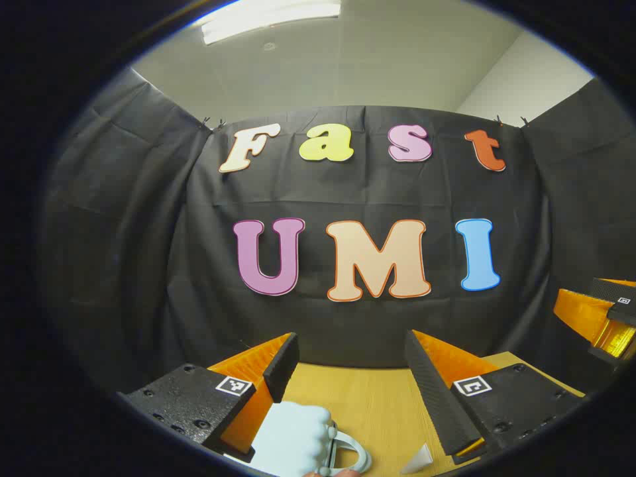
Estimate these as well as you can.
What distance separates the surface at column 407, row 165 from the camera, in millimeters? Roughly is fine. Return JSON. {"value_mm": 701}
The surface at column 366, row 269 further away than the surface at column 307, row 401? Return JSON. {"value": true}
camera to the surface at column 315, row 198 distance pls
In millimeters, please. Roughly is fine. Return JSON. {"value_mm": 742}
